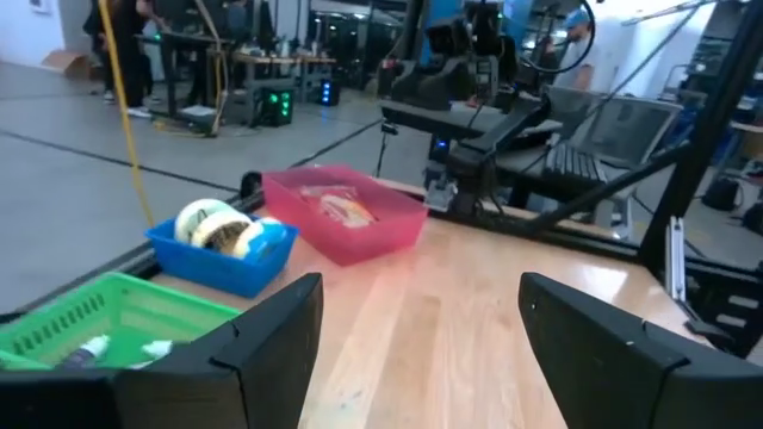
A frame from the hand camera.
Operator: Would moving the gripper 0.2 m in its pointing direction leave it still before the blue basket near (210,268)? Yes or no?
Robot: Yes.
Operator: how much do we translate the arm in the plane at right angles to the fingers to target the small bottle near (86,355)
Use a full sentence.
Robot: Pointing the fingers straight at the small bottle near (86,355) calls for a shift of 0.264 m left and 0.165 m down.
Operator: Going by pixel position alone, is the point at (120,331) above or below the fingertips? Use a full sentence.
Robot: The point at (120,331) appears below the fingertips in the photo.
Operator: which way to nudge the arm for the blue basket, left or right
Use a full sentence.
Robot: With the gripper as reference, the blue basket sits to the left.
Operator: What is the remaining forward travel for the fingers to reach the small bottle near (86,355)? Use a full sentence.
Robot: The remaining forward travel before the fingers are even with the small bottle near (86,355) is 0.167 m.
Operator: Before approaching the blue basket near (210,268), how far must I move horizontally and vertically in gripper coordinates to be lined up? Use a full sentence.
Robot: Aligning the claw with the blue basket near (210,268) in the gripper frame takes 0.211 m left and 0.150 m down.
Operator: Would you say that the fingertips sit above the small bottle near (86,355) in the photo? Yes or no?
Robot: Yes.
